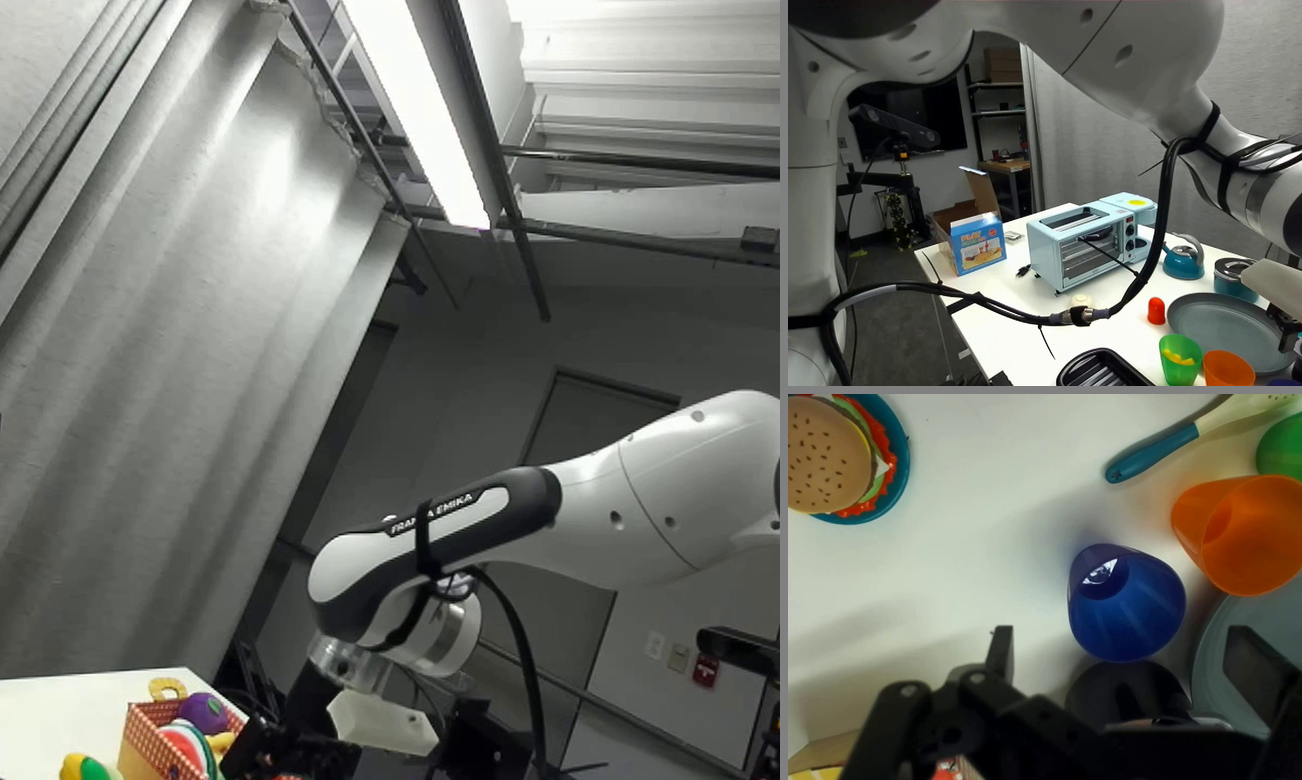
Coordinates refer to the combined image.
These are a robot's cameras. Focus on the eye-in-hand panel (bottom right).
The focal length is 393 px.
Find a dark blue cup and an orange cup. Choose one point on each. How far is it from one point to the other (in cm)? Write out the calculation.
Dark blue cup: pixel (1125, 608), depth ≈ 31.7 cm
Orange cup: pixel (1259, 536), depth ≈ 29.4 cm
Difference across the image ≈ 11.0 cm
Depth difference = 31.7 - 29.4 = 2.3 cm
Distance = sqrt(difference across the image^2 + depth difference^2) = sqrt(11.0^2 + 2.3^2) = 11.2 cm
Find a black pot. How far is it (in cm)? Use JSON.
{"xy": [1125, 686], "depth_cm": 31.6}
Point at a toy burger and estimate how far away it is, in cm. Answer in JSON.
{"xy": [809, 455], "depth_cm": 21.1}
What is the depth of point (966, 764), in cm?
28.2
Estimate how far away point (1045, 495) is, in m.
0.303
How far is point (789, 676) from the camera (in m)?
0.342
